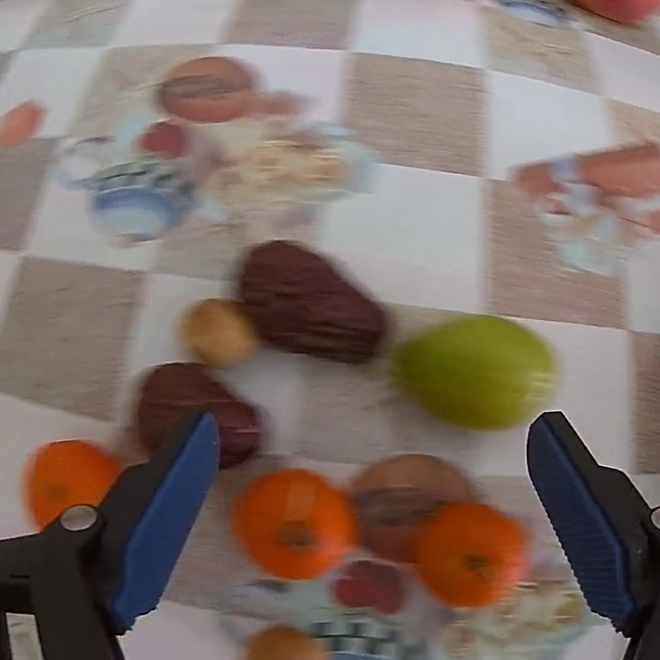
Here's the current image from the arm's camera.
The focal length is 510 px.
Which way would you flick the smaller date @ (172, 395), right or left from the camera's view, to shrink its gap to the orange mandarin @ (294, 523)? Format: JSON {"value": "right"}
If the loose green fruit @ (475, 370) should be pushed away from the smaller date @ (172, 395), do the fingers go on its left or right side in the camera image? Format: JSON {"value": "left"}
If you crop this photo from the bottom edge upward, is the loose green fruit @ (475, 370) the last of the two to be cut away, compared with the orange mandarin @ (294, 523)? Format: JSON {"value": "yes"}
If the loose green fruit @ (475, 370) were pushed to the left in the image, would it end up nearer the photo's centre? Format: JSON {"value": "yes"}
